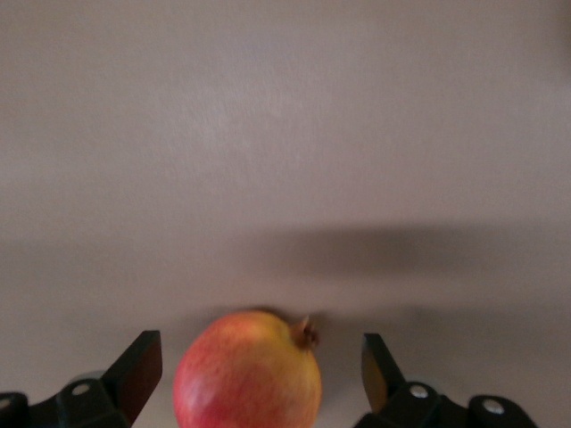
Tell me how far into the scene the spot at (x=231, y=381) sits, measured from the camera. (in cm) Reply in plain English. It's about 16.3 centimeters away.
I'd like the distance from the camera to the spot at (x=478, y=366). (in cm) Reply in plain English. 21.4 centimeters.
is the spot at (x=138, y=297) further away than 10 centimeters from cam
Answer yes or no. yes
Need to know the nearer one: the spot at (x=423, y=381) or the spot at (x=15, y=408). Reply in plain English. I'd say the spot at (x=15, y=408).
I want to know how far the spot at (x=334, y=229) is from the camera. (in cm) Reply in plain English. Maybe 21.4 centimeters.
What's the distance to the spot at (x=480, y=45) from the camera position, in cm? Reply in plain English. Its depth is about 19.8 centimeters.
